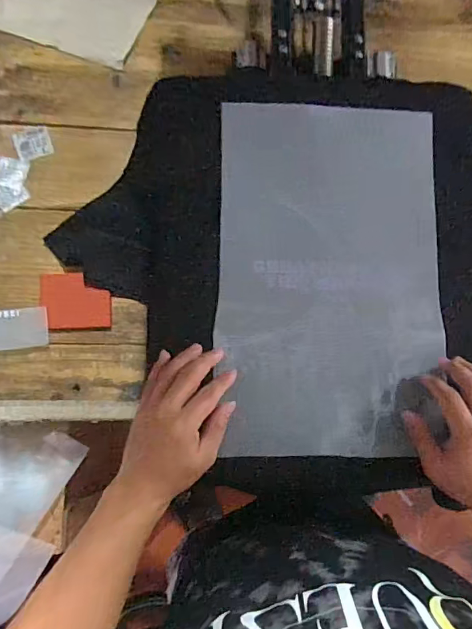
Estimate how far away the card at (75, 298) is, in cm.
61.1
